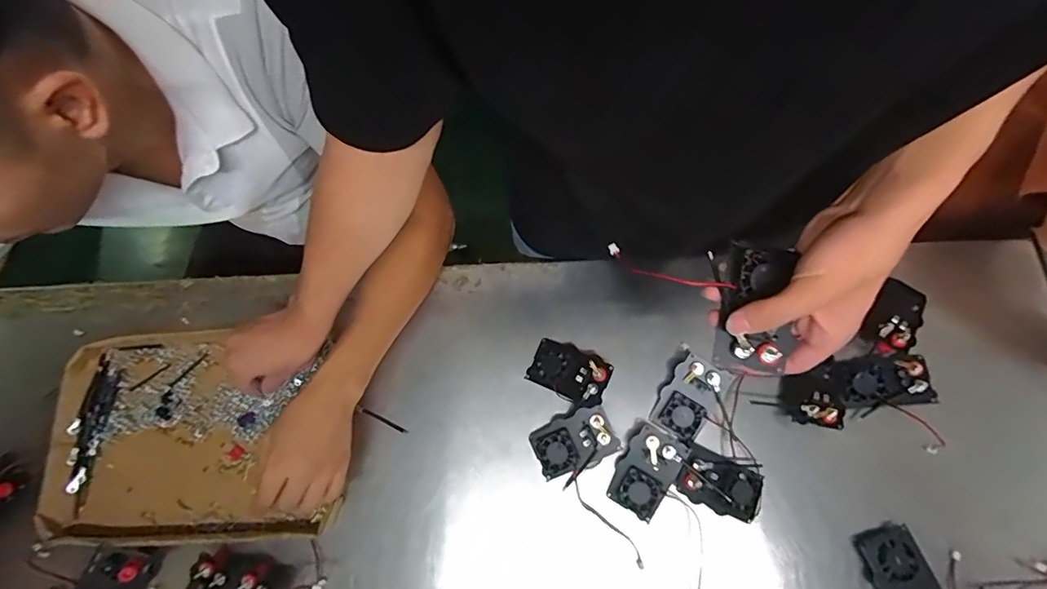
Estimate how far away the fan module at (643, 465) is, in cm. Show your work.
Endpoints: (666, 430), (619, 505)
Real size ~ 9.5 cm
Size in pixels = sqrt((666 - 619)**2 + (505 - 430)**2) = 89 px
Focal length ~ 470 px
Depth = focal length * real size / size in pixels = 470 * 9.5 / 89 = 50.2 cm
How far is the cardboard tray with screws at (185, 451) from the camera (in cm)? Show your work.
Endpoints: (36, 507), (337, 507)
Real size ~ 34.4 cm
Size in pixels = 337 - 36 = 301 px
Depth = focal length * real size / size in pixels = 470 * 34.4 / 301 = 53.7 cm
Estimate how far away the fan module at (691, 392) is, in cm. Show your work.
Endpoints: (708, 362), (666, 429)
Real size ~ 8.9 cm
Size in pixels = sqrt((708 - 666)**2 + (429 - 362)**2) = 79 px
Depth = focal length * real size / size in pixels = 470 * 8.9 / 79 = 52.9 cm
